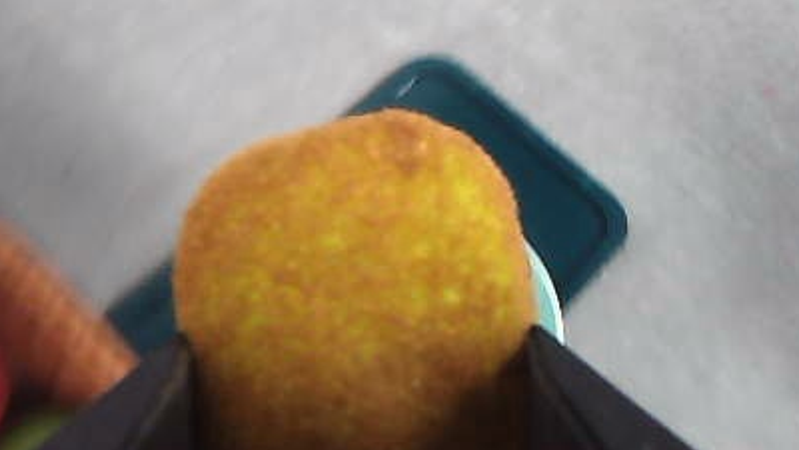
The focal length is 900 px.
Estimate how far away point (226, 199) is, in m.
0.12
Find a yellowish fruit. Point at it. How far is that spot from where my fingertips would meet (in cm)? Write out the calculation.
Where the fingertips would meet: at (369, 357), depth ≈ 12.3 cm
Yellowish fruit: at (360, 349), depth ≈ 10.9 cm
Ahead = object depth - fingertip depth = 10.9 - 12.3 = -1.4 cm
Right of the fingertips ≈ -0.1 cm
Down from the fingertips ≈ -0.4 cm
Straight-line distance = √(ahead² + right² + down²) = √((-1.4)² + (-0.1)² + (-0.4)²) = 1.5 cm
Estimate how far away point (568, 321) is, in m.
0.49
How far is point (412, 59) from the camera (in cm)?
55.5
